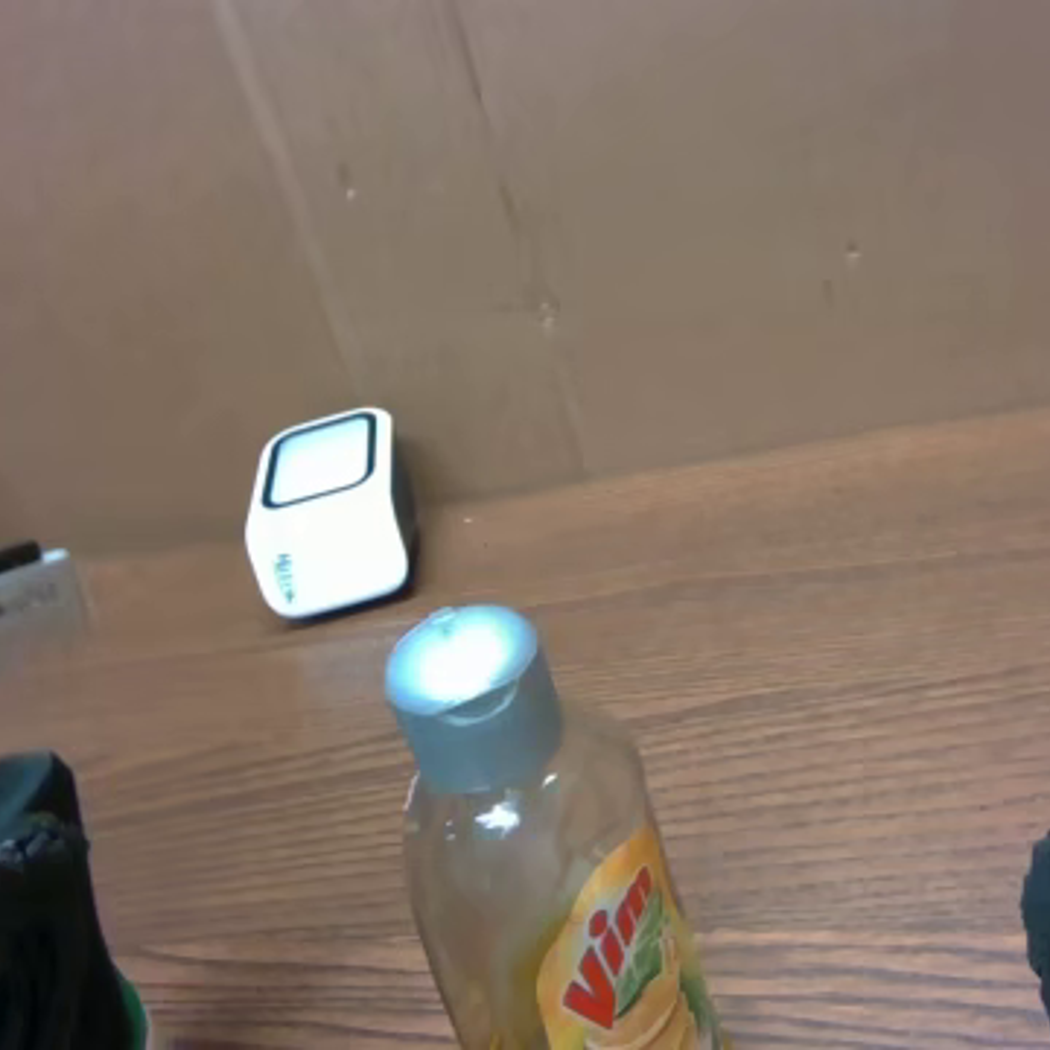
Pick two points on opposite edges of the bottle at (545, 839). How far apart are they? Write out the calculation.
True span ≈ 5.2 cm
Opposite edges: (410, 880), (650, 808)
Apparent span = √((650 − 410)² + (880 − 808)²) = 251 px
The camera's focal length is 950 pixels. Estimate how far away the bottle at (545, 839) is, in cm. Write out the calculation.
Distance from the camera = focal length × true span ÷ apparent span = 950 × 5.2 ÷ 251 = 19.7 cm
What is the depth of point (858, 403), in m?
0.591
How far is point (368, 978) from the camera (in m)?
0.323
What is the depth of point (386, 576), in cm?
55.2
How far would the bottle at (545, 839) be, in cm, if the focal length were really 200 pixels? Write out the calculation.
Distance from the camera = focal length × true span ÷ apparent span = 200 × 5.2 ÷ 251 = 4.1 cm
